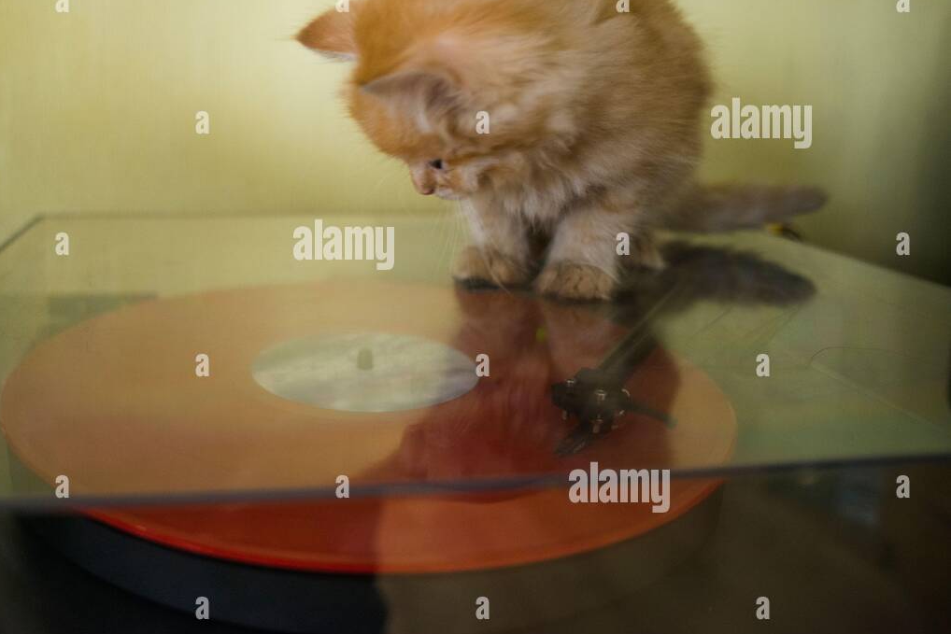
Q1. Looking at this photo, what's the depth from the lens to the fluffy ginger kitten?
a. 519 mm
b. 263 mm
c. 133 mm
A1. a

